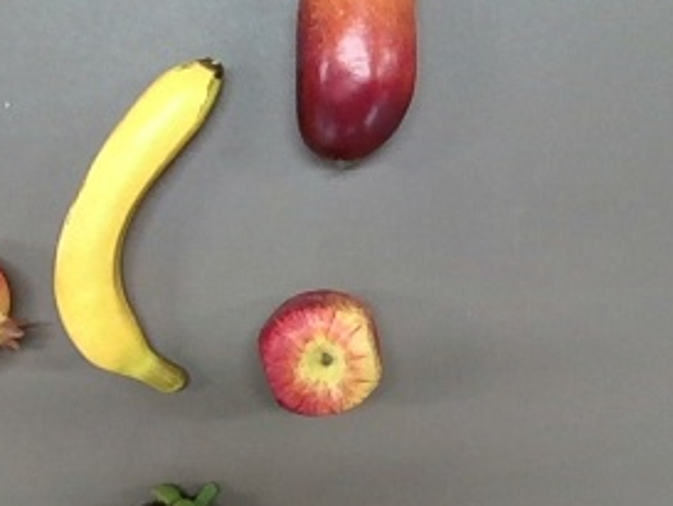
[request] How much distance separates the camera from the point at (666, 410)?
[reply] 58.7 centimetres
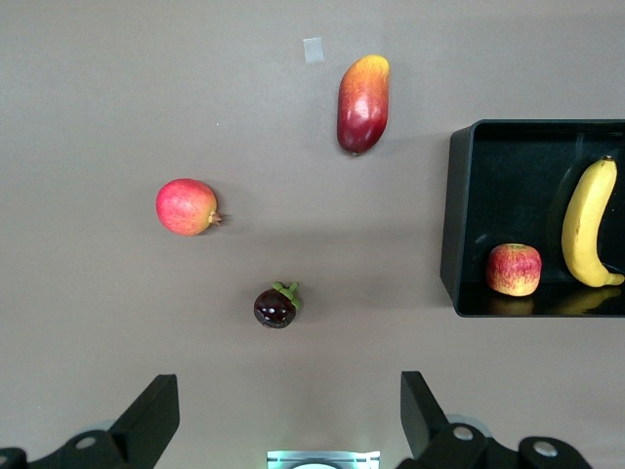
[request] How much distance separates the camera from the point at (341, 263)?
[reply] 56.6 centimetres
